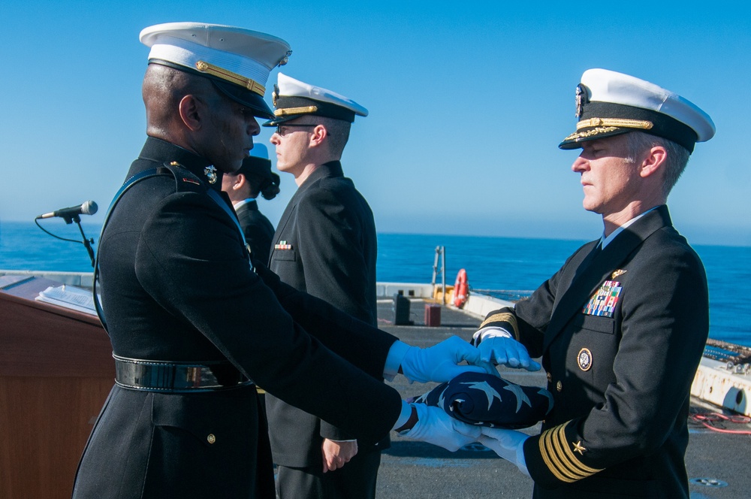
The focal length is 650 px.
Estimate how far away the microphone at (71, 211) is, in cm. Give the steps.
Opposite edges: (36, 219), (95, 202)
Actual size parallel to the image plane ≈ 33.4 cm
Apparent size = sqrt((95 - 36)^2 + (219 - 202)^2) = 61 px
Depth = focal length * actual size / apparent size = 650 * 33.4 / 61 = 355.9 cm
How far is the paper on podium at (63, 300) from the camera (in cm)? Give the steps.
Opposite edges: (35, 297), (97, 313)
Actual size parallel to the image plane ≈ 29.2 cm
Apparent size = sqrt((97 - 35)^2 + (313 - 297)^2) = 64 px
Depth = focal length * actual size / apparent size = 650 * 29.2 / 64 = 296.6 cm
